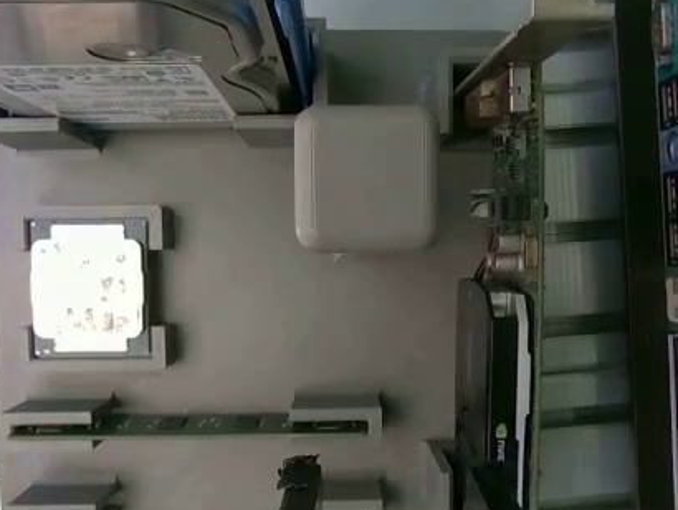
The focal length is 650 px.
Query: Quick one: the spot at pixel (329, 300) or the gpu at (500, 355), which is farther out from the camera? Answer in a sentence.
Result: In this photo, of the gpu at (500, 355) and the spot at pixel (329, 300), the more distant one is the spot at pixel (329, 300).
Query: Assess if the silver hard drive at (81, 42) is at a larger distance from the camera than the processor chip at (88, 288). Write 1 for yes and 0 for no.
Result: 0
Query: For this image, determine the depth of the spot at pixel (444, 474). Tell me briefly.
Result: The depth of the spot at pixel (444, 474) is 9.1 inches.
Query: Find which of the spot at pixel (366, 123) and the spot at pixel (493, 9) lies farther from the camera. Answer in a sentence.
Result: Between the spot at pixel (366, 123) and the spot at pixel (493, 9), the more distant from the lens is the spot at pixel (493, 9).
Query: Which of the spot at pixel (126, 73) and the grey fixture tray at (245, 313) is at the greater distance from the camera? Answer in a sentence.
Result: Between the spot at pixel (126, 73) and the grey fixture tray at (245, 313), the one lying at greater depth is the grey fixture tray at (245, 313).
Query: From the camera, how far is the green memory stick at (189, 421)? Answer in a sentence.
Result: The green memory stick at (189, 421) has a depth from the camera of 10.2 inches.
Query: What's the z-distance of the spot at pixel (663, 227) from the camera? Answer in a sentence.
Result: Looking through the camera, the spot at pixel (663, 227) is about 10.0 inches away.
